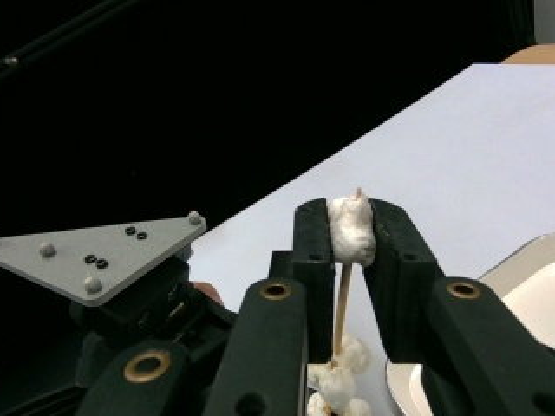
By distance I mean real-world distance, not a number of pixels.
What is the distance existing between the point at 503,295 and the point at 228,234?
33.3 cm

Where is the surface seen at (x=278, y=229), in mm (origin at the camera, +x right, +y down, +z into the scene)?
(2, 25, 428)

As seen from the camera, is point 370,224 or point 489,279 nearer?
point 370,224

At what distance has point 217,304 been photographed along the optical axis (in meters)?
0.21

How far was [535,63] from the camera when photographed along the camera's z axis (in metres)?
0.48

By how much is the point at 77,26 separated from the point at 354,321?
1.01 m

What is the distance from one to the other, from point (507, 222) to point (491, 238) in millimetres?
18

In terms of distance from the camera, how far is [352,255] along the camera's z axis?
92mm

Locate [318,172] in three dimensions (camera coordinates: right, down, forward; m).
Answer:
(0.055, -0.047, 0.495)

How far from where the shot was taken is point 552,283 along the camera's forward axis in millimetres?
204

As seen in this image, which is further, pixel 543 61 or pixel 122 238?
pixel 543 61

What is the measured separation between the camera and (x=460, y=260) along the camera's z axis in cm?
25.7

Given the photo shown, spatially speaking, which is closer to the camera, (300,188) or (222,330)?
(222,330)

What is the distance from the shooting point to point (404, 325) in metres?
0.08

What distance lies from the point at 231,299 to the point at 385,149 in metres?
0.25

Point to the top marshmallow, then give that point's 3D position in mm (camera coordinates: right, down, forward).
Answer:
(351, 227), at (19, 5, 96)

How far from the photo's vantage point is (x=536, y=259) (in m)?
0.21

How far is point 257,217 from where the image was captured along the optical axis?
0.48m
